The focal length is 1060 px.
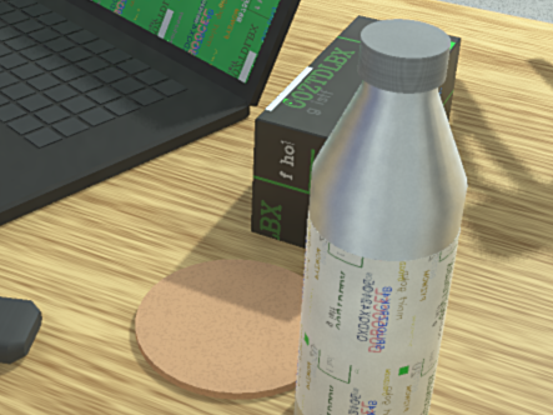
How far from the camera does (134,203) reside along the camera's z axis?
1.922ft

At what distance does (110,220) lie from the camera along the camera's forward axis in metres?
0.571

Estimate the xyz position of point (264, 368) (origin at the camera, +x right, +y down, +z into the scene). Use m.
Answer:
(-0.006, 0.072, 0.477)

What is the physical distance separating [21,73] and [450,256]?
381mm

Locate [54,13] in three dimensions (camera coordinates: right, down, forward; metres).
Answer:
(-0.159, -0.139, 0.754)

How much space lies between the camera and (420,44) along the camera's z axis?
0.354 meters

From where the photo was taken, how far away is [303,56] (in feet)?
2.432

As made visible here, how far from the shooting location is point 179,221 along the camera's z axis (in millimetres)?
573

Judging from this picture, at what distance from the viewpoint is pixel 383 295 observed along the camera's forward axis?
384 millimetres

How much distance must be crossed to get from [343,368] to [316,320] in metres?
0.021

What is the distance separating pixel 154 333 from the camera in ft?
1.617

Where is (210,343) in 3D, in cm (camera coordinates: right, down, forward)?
(-3.0, 6.2, 48.9)

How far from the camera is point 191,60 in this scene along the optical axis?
693 millimetres

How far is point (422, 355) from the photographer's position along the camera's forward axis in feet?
1.342
